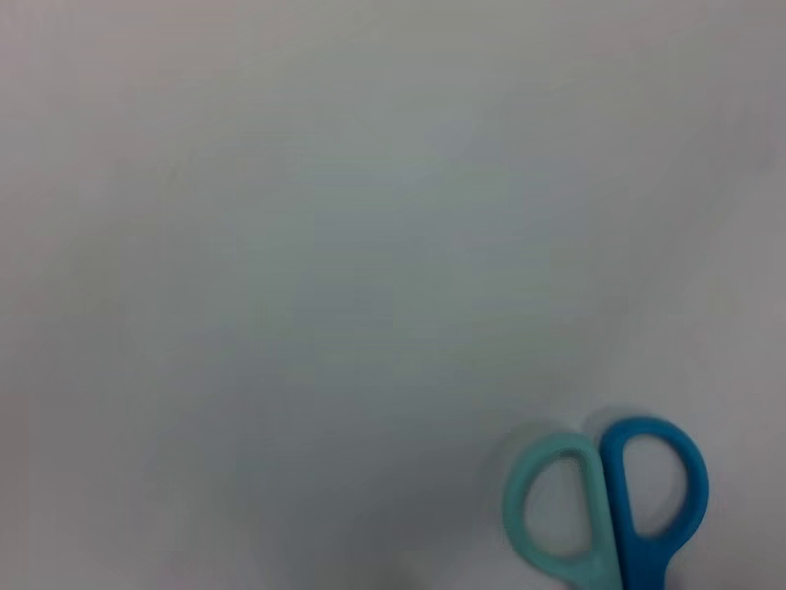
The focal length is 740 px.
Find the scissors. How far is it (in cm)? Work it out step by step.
Position in the image: (631, 562)
Edge pixels: (502, 503), (706, 503)
Size in pixels = 706 − 502 = 204 px
Physical size ≈ 5.2 cm
Depth = focal length × physical size ÷ size in pixels = 740 × 5.2 ÷ 204 = 18.9 cm
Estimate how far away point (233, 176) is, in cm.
17.8
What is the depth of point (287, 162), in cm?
17.9
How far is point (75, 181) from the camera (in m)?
0.173
